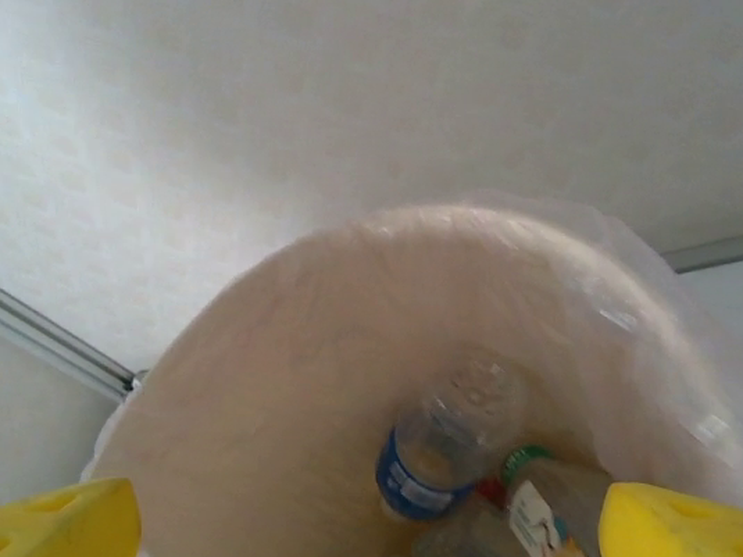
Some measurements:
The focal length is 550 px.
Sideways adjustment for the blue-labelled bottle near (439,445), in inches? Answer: right: 1.9 inches
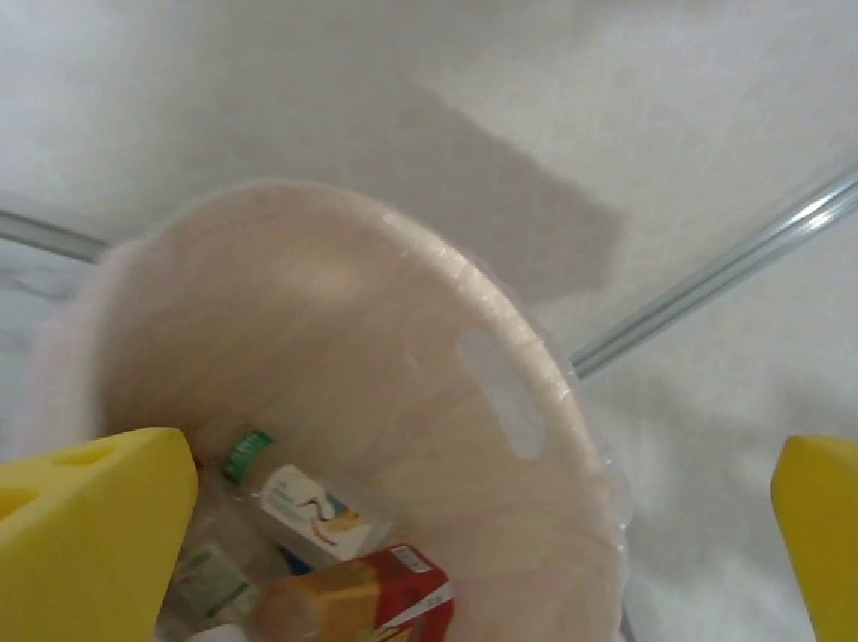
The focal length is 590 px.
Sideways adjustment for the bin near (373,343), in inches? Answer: left: 2.9 inches
